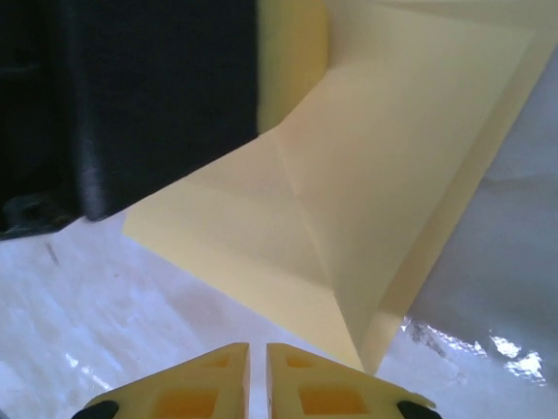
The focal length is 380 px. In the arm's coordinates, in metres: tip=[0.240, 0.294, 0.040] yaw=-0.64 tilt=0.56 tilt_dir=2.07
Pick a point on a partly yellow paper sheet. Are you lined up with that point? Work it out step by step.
Partly yellow paper sheet: pixel (322, 224)
Spot straight below the gripper: (310, 306)
Error right in the picture ~ 0.003 m
Error up in the picture ~ 0.027 m
Picture right, in the arm's axes = (cos(yaw), sin(yaw)) = (cos(-0.64), sin(-0.64)) = (0.802, -0.597)
Picture up, in the arm's axes = (-sin(yaw), cos(yaw)) = (0.597, 0.802)
Move = error right * picture right + error up * picture up = 0.003 * (0.802, -0.597) + 0.027 * (0.597, 0.802) = (0.019, 0.020) m
Target = tip + move = (0.240, 0.294) + (0.019, 0.020) = (0.259, 0.314) m
Distance to move = sqrt(0.019**2 + 0.020**2) = 0.028 m
Lined up (within 0.02 m)? 0.028 >= 0.02, so no
